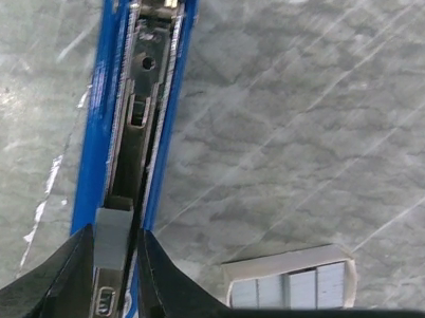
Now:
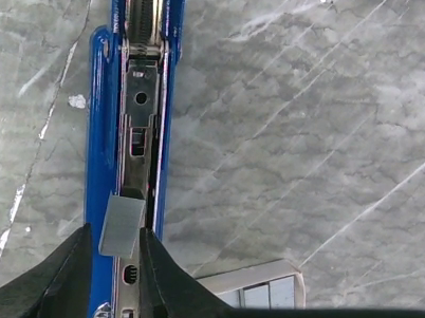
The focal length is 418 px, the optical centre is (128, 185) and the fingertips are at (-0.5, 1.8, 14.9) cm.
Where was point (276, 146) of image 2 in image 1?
[332, 120]
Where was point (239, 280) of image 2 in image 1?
[284, 264]
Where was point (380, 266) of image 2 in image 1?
out of view
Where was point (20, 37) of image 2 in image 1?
out of view
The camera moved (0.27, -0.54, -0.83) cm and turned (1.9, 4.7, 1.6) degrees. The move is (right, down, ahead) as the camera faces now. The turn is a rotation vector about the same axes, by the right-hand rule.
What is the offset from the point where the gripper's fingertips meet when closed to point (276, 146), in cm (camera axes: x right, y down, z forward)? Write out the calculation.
In image 1: (332, 120)
Lens distortion: small
With the camera's turn undone = (332, 120) rotated by (-1.9, -4.7, -1.6) degrees = (289, 131)
Disparity in y = 131 − 146 = -15 px
Pixels from centre = 131 − 185 = -54 px
Depth = (focal length × move down − pixels from centre × move ahead) ÷ disparity = (418 × (-0.54) − (-54) × (-0.83)) ÷ (-15) = (-225.72 − 44.82) ÷ (-15) = -270.54 ÷ (-15) = 18.0 cm
Right of the camera = (x − centre x) × depth ÷ focal length = (276 − 128) × 18.0 ÷ 418 = 6.4 cm
Down from the camera = (y − centre y) × depth ÷ focal length = (146 − 185) × 18.0 ÷ 418 = -1.7 cm
From the fingertips = (right, down, depth) − fingertips = (6.4, -1.7, 18.0) − (-0.5, 1.8, 14.9) = (6.9, -3.5, 3.1) cm
Between the fingers? no
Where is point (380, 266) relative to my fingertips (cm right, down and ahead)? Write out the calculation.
In image 1: out of view, so can't triangulate
Depth by eye ≈ 22.0 cm
Right of the camera ≈ 13.5 cm
Down from the camera ≈ 4.3 cm
From the fingertips = (right, down, depth) − fingertips = (13.5, 4.3, 22.0) − (-0.5, 1.8, 14.9) = (14.0, 2.5, 7.1) cm
Between the fingers? no
